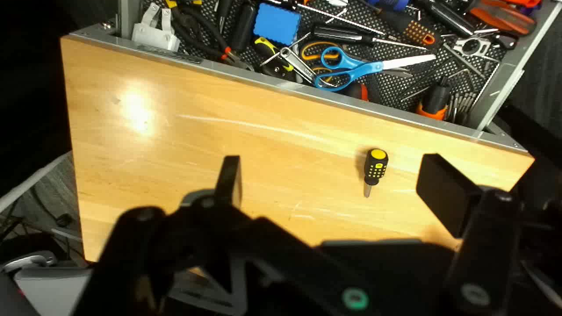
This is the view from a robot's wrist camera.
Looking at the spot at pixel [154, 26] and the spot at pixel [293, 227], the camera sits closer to the spot at pixel [154, 26].
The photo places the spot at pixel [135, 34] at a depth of 51.6 cm.
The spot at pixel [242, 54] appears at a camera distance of 56.7 cm.
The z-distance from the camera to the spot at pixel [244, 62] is 57.1 cm.
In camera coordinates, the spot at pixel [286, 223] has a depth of 60.9 cm.
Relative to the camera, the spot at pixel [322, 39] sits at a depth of 54.6 cm.
